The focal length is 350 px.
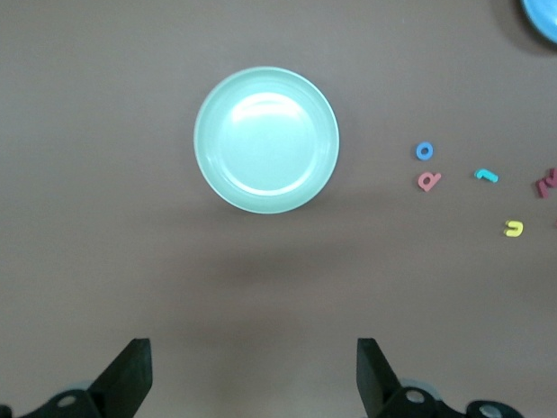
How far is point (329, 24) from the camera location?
47.5cm

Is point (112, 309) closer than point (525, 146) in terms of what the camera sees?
No

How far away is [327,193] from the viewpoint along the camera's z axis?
20.56 inches

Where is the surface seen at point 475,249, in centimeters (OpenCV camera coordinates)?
(31.0, 6.4, 54.5)

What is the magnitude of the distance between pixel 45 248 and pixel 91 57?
29.3 centimetres

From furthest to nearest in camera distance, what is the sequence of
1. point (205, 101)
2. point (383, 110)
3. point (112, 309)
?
1. point (112, 309)
2. point (383, 110)
3. point (205, 101)

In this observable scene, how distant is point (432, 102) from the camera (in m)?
0.50

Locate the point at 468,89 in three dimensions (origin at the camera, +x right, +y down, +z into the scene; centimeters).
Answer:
(27.0, -17.0, 49.6)

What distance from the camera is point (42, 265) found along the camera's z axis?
1.762ft

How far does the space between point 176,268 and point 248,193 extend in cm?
16.8

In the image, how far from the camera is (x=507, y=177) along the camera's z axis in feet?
1.71

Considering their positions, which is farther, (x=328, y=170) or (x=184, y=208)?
(x=184, y=208)

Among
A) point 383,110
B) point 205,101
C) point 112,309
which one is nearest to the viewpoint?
point 205,101

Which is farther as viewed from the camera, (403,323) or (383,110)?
(403,323)

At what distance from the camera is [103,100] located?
489 mm

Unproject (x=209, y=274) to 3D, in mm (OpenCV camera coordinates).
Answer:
(-108, 102, 545)

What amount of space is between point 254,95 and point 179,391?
499 millimetres

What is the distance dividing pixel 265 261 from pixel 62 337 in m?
0.36

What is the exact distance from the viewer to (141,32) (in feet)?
1.55

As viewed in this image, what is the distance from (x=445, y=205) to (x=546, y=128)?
0.588 feet

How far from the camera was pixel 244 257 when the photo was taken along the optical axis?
0.54m

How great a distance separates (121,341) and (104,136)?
33.0 cm

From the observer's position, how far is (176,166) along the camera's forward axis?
0.51 m
